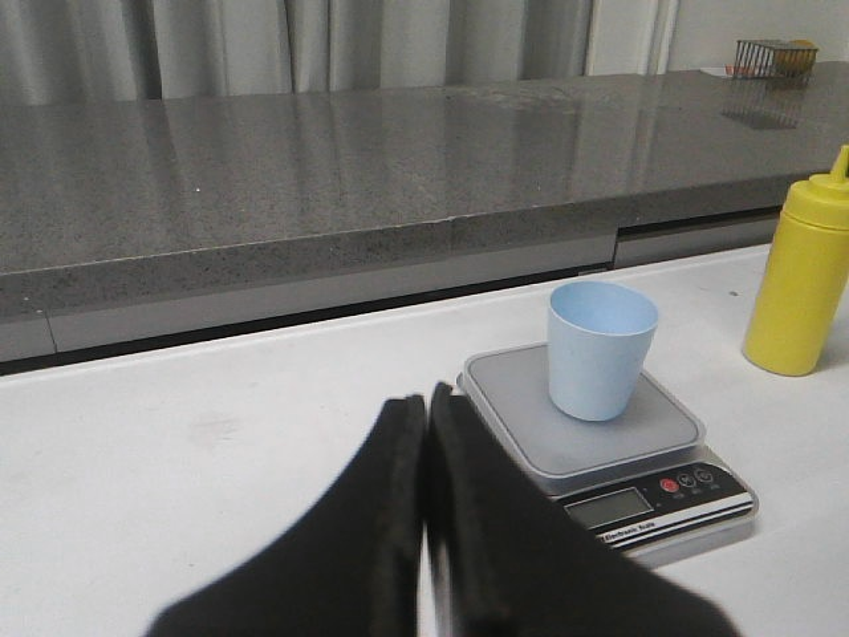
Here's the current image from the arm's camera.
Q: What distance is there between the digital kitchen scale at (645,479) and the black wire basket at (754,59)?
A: About 1179 mm, straight-line.
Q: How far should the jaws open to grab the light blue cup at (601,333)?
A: Just about 65 mm.
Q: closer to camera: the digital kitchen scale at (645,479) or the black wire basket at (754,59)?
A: The digital kitchen scale is the nearer one.
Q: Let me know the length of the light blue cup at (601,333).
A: 100 mm or so.
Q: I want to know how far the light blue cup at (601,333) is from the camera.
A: That's 423 mm.
